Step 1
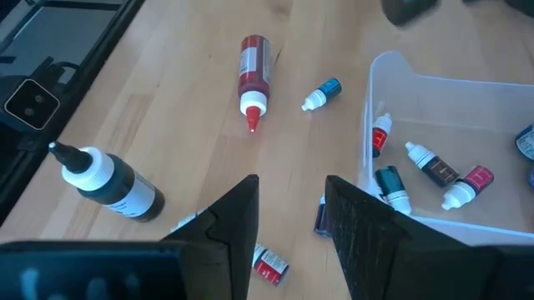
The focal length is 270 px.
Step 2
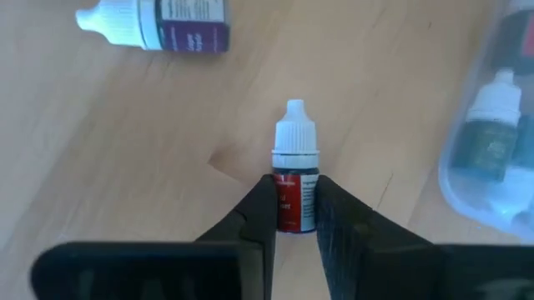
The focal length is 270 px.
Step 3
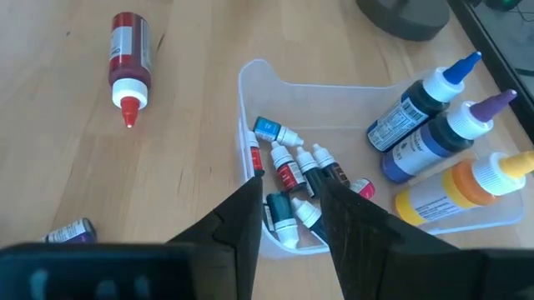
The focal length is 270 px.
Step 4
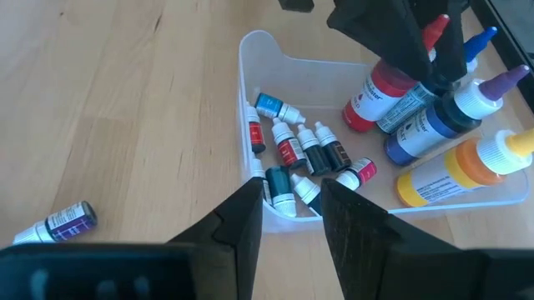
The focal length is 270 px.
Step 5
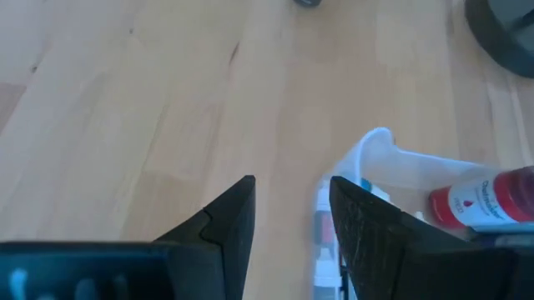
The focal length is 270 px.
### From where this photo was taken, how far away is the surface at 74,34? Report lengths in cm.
About 21.4 centimeters from the camera.

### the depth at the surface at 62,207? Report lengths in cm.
I'd estimate 17.3 centimeters.

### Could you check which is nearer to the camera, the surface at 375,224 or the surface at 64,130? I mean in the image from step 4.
The surface at 375,224 is closer.

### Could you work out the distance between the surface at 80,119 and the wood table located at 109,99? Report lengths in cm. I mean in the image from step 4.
About 2.9 centimeters apart.

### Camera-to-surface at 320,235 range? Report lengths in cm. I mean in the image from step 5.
Maybe 19.9 centimeters.

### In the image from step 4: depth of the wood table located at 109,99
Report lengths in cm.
Close to 23.4 centimeters.

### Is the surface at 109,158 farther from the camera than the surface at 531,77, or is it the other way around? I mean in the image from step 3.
The surface at 531,77 is the farther one.

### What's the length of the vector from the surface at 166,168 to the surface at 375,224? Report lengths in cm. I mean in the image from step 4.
My estimate is 18.4 centimeters.

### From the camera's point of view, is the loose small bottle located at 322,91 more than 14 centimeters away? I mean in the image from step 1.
yes

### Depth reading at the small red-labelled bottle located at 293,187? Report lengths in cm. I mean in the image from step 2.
Close to 9.5 centimeters.

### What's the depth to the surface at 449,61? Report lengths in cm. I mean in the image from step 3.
41.0 centimeters or so.

